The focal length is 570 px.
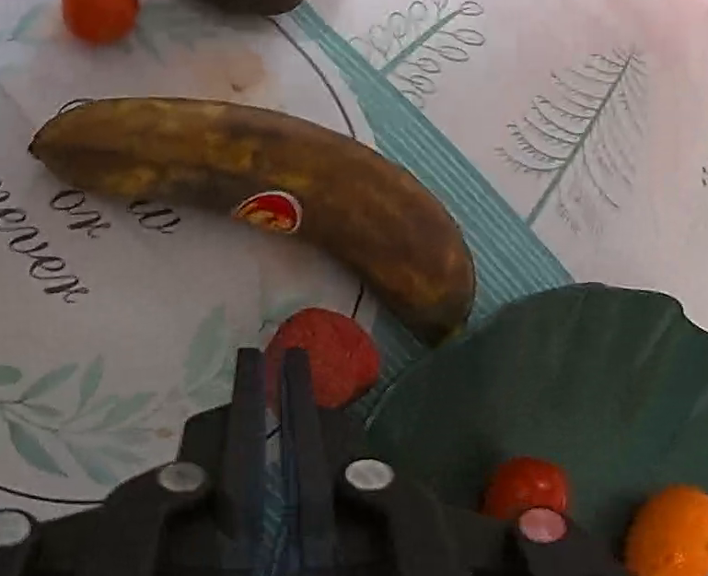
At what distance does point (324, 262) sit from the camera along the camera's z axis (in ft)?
0.598

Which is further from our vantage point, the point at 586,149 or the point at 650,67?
the point at 650,67

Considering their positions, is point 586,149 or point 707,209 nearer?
point 586,149

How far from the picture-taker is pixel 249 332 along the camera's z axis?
171mm

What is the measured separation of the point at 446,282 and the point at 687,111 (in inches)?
8.30

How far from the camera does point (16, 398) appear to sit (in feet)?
0.473

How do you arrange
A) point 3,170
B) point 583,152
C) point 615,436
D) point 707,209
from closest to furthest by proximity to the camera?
1. point 3,170
2. point 615,436
3. point 583,152
4. point 707,209

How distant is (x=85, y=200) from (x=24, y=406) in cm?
6.8

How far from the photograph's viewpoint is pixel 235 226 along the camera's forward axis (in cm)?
17.6

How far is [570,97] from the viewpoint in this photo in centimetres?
23.5

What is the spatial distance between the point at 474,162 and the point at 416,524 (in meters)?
0.160

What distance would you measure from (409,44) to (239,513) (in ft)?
0.625

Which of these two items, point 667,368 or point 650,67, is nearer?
point 667,368

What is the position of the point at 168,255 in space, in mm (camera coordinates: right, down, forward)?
(-57, -9, 167)

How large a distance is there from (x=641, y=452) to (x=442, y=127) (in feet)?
0.498

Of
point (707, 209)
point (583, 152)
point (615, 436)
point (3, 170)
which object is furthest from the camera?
point (707, 209)

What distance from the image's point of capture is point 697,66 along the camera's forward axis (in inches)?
11.09

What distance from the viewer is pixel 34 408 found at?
145mm

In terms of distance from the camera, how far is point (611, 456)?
19.4 cm

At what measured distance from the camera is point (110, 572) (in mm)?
62

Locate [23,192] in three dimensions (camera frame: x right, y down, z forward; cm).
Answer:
(-10.4, -2.9, 15.5)

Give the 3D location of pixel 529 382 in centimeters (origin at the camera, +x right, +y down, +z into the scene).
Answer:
(5.9, 3.2, 17.9)

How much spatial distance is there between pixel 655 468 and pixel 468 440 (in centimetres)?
9.6
